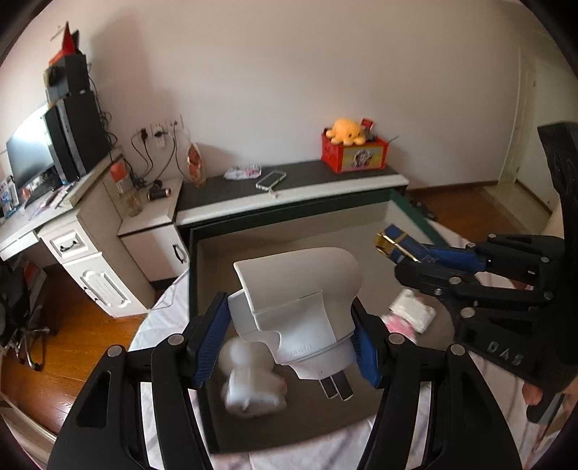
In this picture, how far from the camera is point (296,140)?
It's about 43.7 inches away.
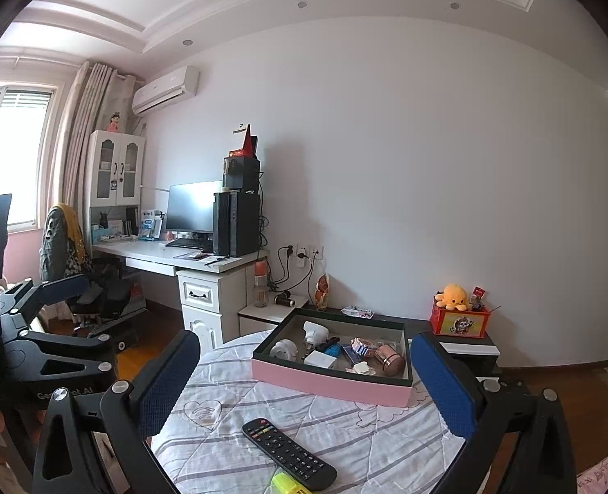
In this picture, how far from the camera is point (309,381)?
It's about 14.6 inches away.
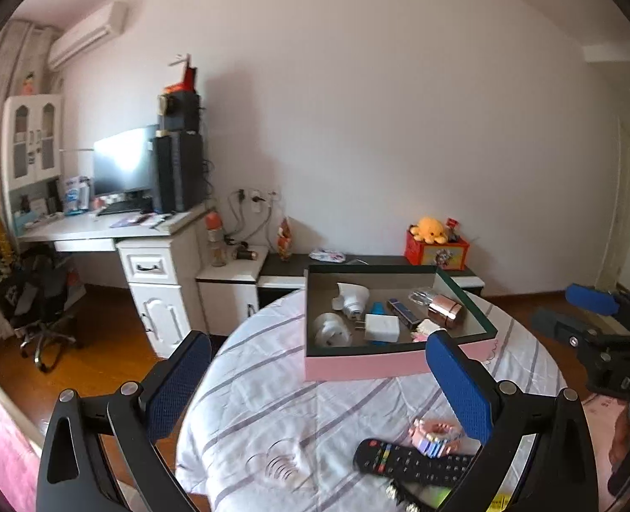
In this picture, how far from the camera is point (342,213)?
It's about 54.6 inches away.
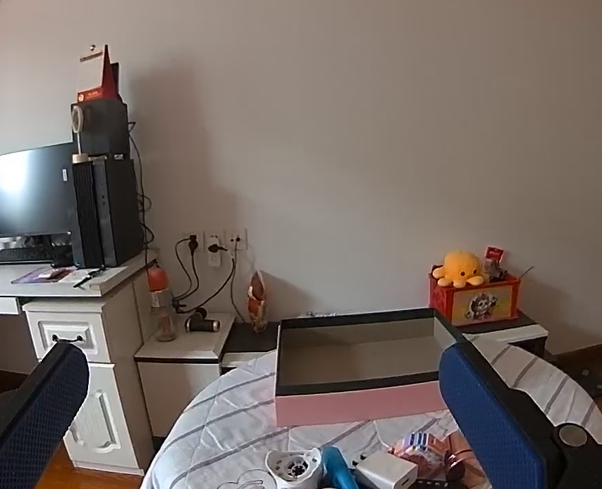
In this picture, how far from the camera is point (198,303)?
It's about 64.6 inches away.
